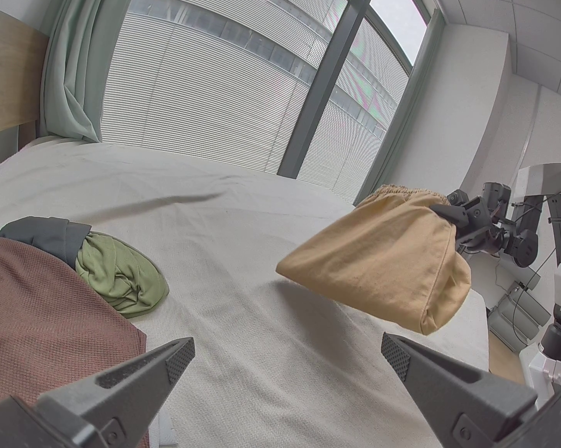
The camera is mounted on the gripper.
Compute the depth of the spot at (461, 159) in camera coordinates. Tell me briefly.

Depth: 1.416 metres.

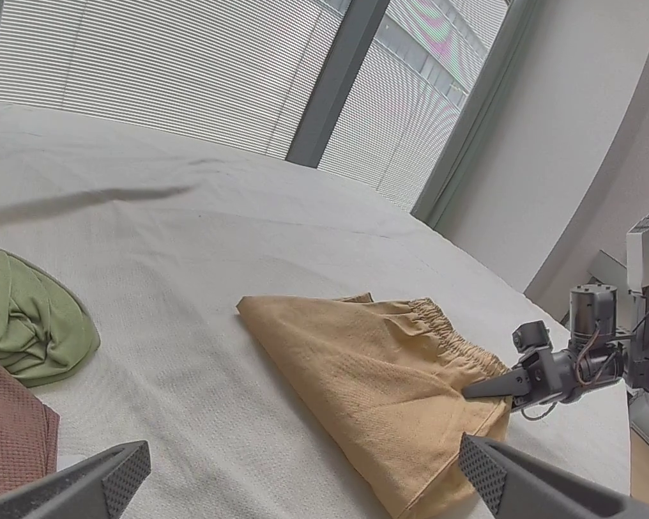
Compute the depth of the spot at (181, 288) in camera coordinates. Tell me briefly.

Depth: 0.336 metres.

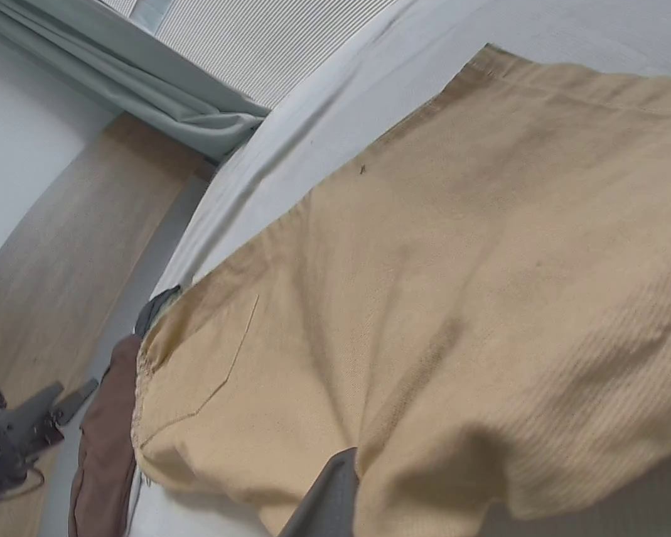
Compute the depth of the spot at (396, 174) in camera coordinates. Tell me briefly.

Depth: 0.188 metres.

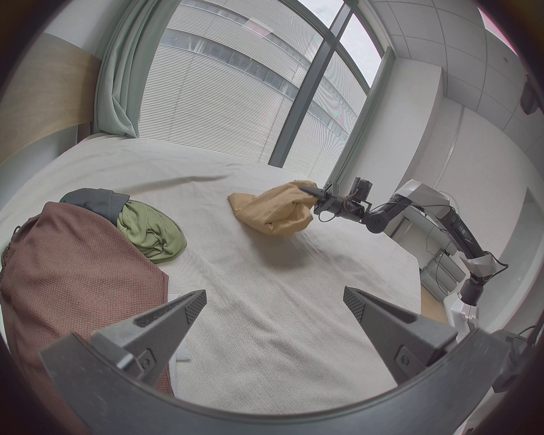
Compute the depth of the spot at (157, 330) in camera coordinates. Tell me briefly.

Depth: 0.042 metres.

